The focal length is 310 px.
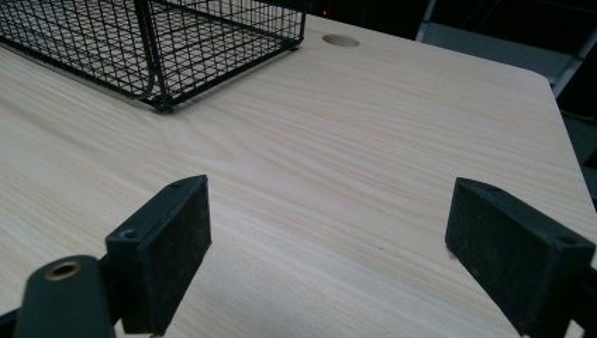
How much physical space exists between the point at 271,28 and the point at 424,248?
34.3 cm

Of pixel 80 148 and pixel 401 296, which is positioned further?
pixel 80 148

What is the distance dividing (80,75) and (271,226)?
8.33 inches

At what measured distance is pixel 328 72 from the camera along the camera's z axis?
0.315 m

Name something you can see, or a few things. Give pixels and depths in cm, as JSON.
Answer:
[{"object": "basket", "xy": [151, 38], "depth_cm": 18.7}]

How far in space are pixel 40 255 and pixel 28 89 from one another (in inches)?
6.63

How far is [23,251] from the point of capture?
133 mm

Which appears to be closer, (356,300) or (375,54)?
(356,300)

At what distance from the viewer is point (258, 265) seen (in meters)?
0.140

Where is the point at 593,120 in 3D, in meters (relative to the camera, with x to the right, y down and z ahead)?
(1.802, -0.295, 1.858)

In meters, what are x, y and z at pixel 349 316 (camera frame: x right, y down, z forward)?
(0.022, 0.061, 0.127)

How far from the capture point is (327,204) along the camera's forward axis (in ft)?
0.570

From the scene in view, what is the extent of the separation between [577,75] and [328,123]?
216.8 cm

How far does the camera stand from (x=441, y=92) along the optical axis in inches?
12.12

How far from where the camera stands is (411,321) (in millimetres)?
127

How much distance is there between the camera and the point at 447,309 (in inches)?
5.24

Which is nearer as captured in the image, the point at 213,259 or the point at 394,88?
the point at 213,259

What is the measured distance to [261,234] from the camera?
15.3 cm
